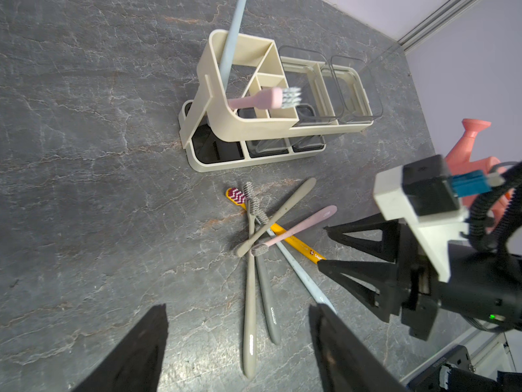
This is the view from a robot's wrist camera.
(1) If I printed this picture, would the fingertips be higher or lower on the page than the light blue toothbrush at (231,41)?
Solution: The fingertips are lower in the picture.
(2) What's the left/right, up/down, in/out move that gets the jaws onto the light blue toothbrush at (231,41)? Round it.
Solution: Travel 0 cm left, 11 cm up and 16 cm forward.
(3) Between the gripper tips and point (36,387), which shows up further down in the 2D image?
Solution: In the 2D image, point (36,387) appears further down.
